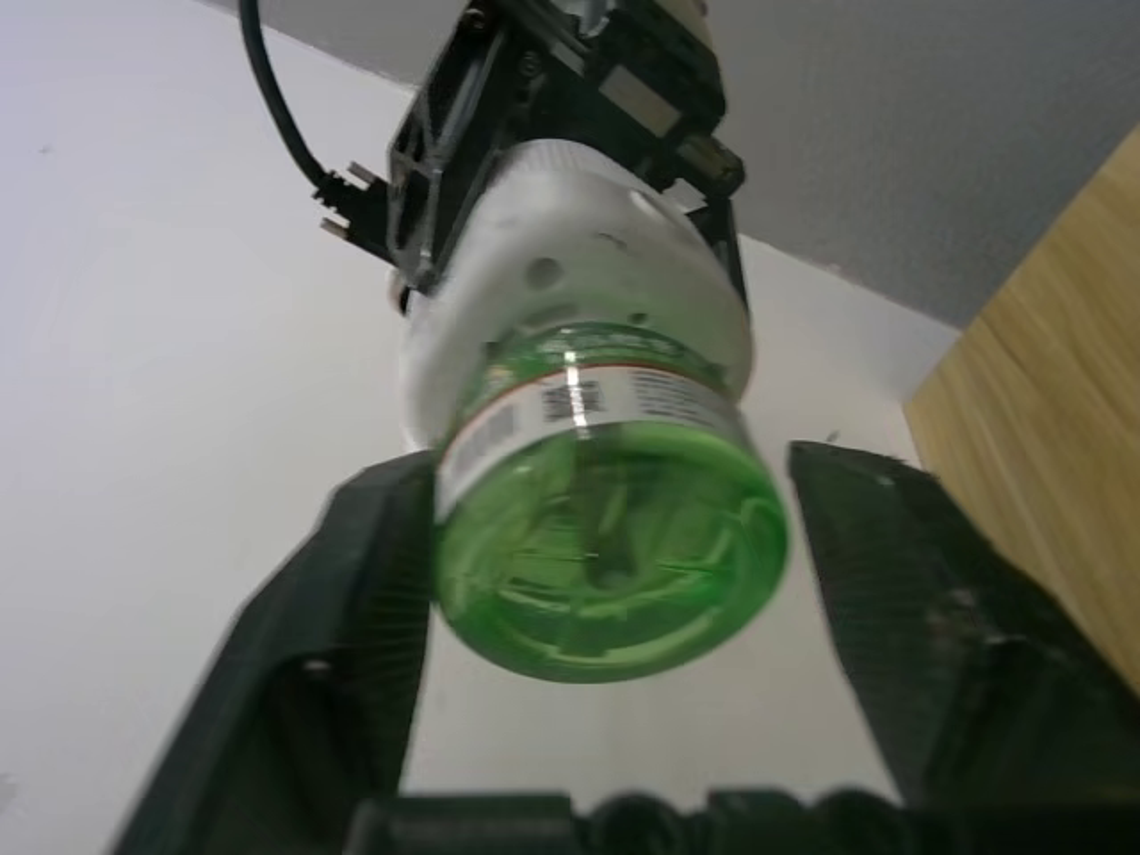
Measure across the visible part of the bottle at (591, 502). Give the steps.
Actual span ~ 4.4 cm
Edge pixels: (437, 502), (779, 502)
Span in pixels = 779 - 437 = 342 px
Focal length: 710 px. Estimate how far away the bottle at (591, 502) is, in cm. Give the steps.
Distance from the camera = focal length * actual span / span in pixels = 710 * 4.4 / 342 = 9.1 cm
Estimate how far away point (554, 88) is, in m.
0.15
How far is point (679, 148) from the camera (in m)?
0.16
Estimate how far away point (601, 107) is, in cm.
15.6
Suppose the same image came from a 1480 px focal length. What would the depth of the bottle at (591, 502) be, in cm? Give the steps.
Distance from the camera = focal length * actual span / span in pixels = 1480 * 4.4 / 342 = 19.0 cm
